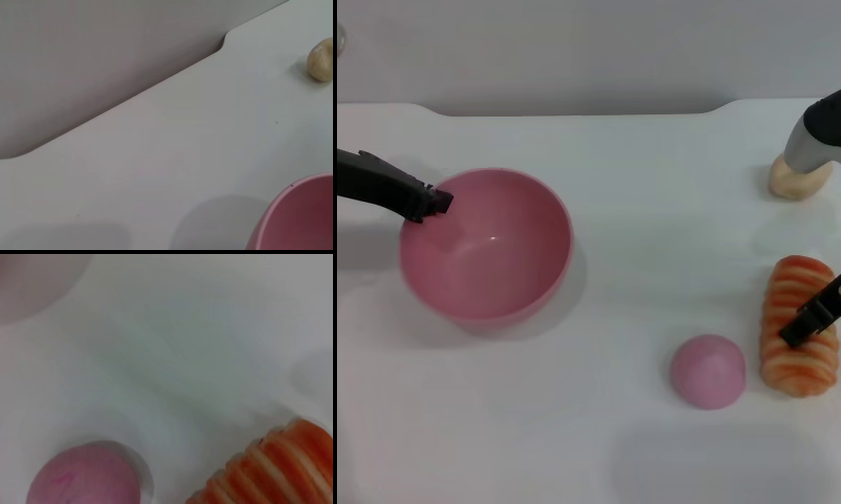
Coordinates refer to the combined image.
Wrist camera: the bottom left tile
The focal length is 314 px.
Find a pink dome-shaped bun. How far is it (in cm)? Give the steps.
Pixel: (86, 475)
Edge pixels: (37, 473), (136, 473)
Span in pixels = 136 - 37 = 99 px
Physical span ≈ 5.8 cm
Depth = focal length · physical span / span in pixels = 314 · 5.8 / 99 = 18.4 cm
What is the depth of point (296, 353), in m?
0.22
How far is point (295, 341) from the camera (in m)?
0.22
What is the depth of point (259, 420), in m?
0.21
